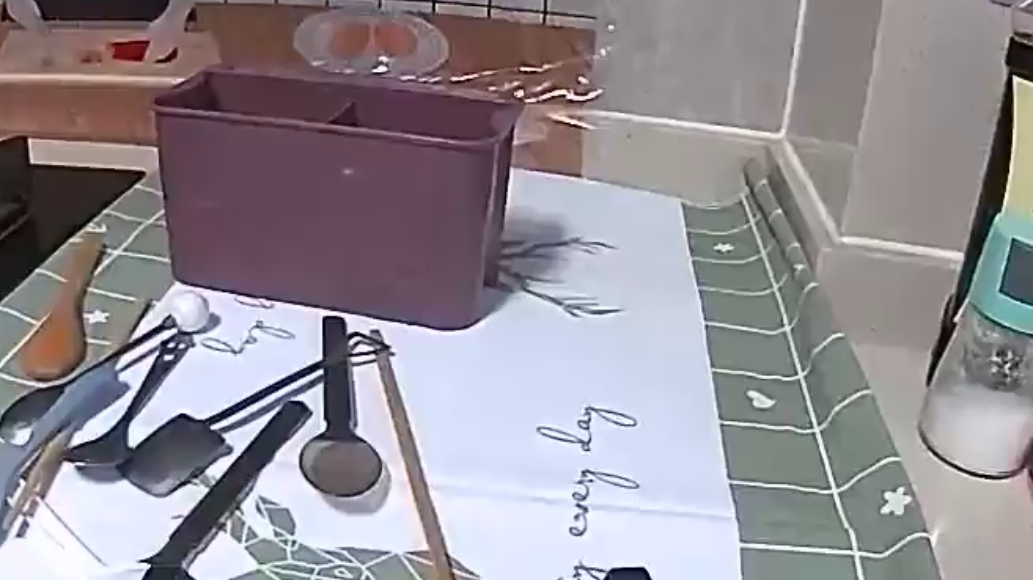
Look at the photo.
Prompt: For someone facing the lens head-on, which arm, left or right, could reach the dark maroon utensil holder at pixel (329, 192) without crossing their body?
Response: right

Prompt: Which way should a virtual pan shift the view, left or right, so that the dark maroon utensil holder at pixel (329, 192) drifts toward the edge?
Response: right

